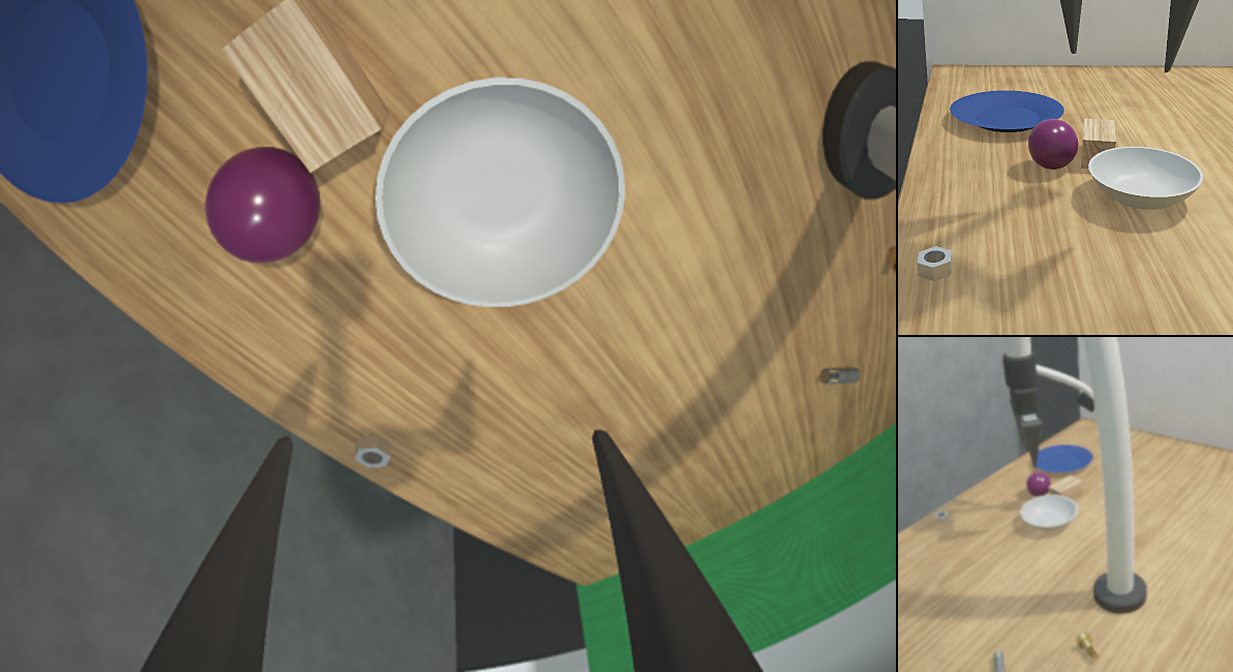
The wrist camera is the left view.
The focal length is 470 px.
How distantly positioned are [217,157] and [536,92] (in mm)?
165

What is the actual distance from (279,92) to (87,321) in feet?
1.69

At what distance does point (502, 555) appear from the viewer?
2.08m

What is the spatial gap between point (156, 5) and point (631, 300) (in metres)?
0.32

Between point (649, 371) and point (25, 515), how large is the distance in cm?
59.4

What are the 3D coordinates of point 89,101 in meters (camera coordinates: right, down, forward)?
(-0.197, -0.127, 0.181)

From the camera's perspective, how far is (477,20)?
0.18 metres

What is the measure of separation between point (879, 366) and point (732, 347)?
22.8 cm

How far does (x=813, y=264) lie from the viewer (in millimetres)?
263

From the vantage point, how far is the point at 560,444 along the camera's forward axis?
37.4 centimetres

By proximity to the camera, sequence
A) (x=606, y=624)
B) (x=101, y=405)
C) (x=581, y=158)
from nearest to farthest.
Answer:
1. (x=581, y=158)
2. (x=101, y=405)
3. (x=606, y=624)

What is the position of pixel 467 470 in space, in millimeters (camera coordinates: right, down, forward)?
(17, 116, 395)

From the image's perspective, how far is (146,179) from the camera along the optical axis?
0.721 feet

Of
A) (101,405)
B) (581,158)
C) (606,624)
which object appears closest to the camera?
(581,158)

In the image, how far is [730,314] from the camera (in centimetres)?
29.0

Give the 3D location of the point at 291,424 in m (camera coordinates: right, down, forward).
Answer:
(-0.124, 0.071, 0.354)

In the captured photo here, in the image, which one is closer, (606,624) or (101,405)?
(101,405)

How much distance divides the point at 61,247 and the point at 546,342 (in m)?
0.34

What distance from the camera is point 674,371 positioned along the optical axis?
0.32 meters

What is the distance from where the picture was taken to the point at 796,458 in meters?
0.43

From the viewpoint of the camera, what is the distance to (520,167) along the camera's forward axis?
0.730 feet
